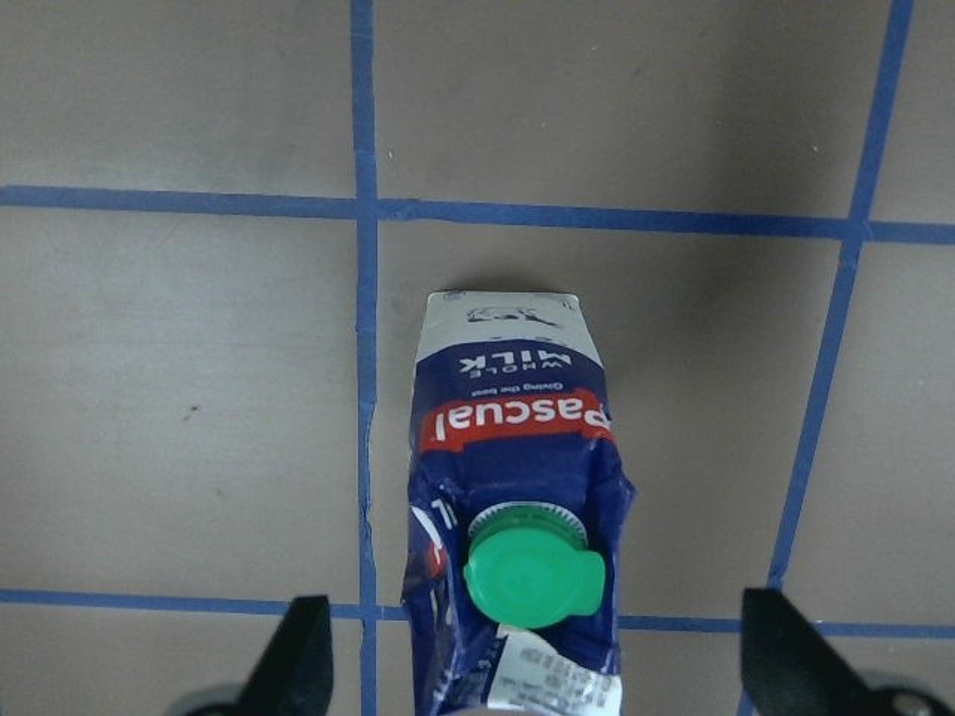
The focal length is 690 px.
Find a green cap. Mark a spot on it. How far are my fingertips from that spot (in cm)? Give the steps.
Where the fingertips would meet: pixel (531, 607), depth: about 16.0 cm
Green cap: pixel (533, 579), depth: about 17.6 cm
Forward = object depth - fingertip depth = 17.6 - 16.0 = 1.6 cm
Right of the fingertips: about 0.2 cm
Down from the fingertips: about -0.1 cm
Total distance = sqrt(forward^2 + right^2 + down^2) = sqrt(1.6^2 + 0.2^2 + (-0.1)^2) = 1.6 cm
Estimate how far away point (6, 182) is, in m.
0.333
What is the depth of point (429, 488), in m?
0.180
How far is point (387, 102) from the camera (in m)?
0.319
